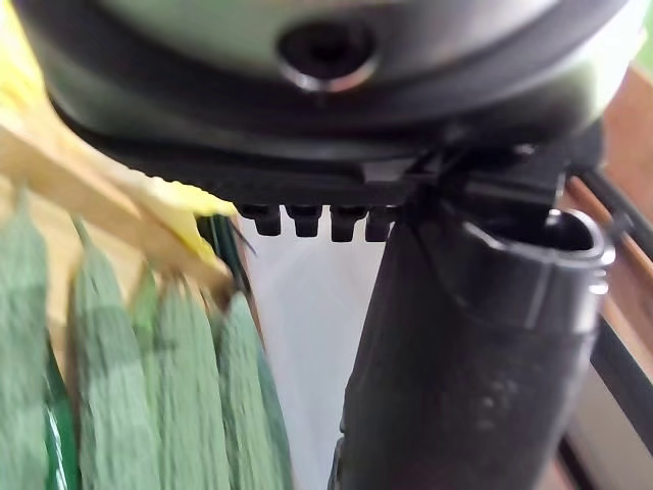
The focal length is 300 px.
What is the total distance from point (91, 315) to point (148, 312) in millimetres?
48

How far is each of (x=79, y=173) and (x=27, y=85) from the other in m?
0.055

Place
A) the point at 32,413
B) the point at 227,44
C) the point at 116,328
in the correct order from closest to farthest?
the point at 227,44 → the point at 32,413 → the point at 116,328

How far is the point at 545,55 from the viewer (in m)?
0.039

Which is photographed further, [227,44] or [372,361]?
[372,361]

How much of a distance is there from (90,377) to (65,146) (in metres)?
0.148

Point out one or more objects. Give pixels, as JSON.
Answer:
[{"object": "gourds", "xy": [174, 399]}]

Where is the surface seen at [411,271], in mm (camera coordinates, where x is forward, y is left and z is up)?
(62, -15, -2)

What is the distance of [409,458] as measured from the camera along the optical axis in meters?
0.069

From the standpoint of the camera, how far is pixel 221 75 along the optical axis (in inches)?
1.63

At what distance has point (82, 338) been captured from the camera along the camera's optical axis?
6.86 inches

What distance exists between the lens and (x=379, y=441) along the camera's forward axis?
7.4cm

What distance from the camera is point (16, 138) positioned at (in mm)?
169

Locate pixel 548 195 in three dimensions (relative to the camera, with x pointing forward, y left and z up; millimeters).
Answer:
(53, -36, 12)

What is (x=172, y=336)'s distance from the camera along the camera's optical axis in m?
0.238

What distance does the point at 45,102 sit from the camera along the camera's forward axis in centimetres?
18.7

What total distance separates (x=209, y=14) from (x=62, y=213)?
249mm

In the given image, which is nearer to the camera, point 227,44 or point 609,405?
point 227,44
